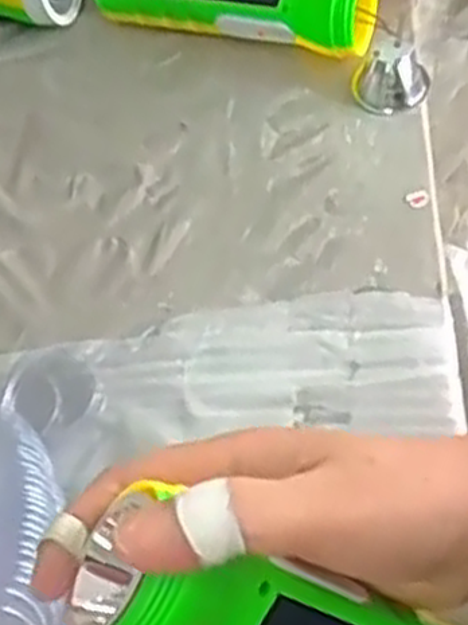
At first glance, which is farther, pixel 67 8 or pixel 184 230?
pixel 67 8

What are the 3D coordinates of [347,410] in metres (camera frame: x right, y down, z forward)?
(0.051, 0.044, 0.435)

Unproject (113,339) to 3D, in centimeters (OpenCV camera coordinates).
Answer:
(-5.6, 1.3, 46.6)

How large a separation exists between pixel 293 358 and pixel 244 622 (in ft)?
0.582

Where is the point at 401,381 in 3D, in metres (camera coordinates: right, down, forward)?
(0.076, 0.031, 0.439)

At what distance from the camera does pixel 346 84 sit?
1.711ft

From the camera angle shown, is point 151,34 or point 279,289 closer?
point 279,289

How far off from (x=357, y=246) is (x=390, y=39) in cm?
11.6

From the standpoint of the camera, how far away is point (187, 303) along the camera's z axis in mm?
472

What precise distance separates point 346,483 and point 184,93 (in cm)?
30.5

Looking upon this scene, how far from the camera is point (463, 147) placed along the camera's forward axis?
591mm

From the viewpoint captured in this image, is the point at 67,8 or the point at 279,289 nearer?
the point at 279,289

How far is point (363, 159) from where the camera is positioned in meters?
0.499

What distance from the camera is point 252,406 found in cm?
44.1

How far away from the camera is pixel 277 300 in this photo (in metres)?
0.469

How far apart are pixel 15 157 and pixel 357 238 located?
18.2 centimetres

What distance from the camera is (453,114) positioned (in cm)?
60.5

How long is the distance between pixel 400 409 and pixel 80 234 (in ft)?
0.595

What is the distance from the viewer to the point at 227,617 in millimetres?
289

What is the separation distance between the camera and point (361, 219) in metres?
0.483

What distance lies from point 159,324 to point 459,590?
20.8 cm
